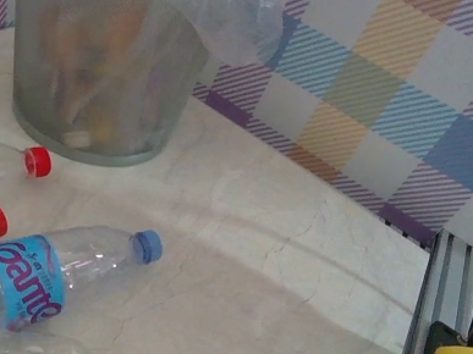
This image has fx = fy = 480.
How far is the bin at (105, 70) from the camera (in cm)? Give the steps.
Physical size ≈ 28.3 cm
Edge pixels: (15, 32), (280, 32)
Apparent size = 280 - 15 = 265 px
Distance = focal length * physical size / apparent size = 480 * 28.3 / 265 = 51.3 cm
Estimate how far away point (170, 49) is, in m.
0.491
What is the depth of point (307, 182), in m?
0.707
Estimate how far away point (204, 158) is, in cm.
66.7
